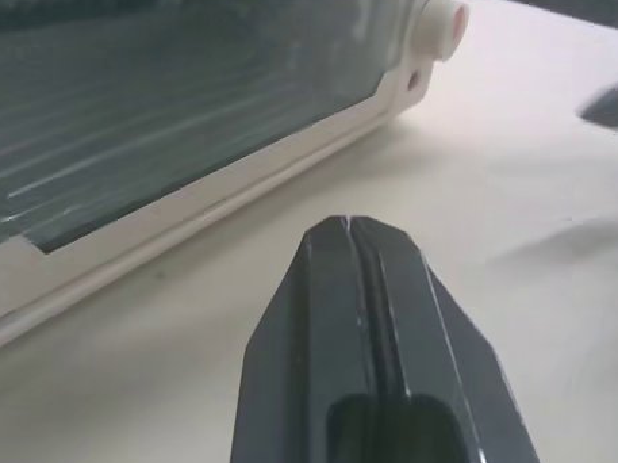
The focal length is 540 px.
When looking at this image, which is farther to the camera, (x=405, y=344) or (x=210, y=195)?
(x=210, y=195)

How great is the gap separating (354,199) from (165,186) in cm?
10.5

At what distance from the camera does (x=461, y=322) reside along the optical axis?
7.1cm

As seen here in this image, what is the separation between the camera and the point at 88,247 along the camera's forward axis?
0.623 feet

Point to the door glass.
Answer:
(149, 76)

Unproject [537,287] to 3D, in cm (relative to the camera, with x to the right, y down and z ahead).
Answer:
(10.6, 2.6, 24.7)

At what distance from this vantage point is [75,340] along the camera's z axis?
0.645ft

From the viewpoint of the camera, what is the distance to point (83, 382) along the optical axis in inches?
7.27

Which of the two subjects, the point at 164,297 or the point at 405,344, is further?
the point at 164,297

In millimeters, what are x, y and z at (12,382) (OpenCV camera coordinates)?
(-99, 51, 181)

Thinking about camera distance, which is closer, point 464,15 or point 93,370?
point 93,370

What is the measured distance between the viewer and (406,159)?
0.317 m

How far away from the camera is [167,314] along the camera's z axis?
0.210 metres

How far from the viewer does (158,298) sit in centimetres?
21.5

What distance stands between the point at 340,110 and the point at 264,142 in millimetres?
59

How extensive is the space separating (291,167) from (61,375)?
14.1cm

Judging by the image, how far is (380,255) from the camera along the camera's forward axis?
7.9 centimetres

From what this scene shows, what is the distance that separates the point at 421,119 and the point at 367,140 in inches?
2.04
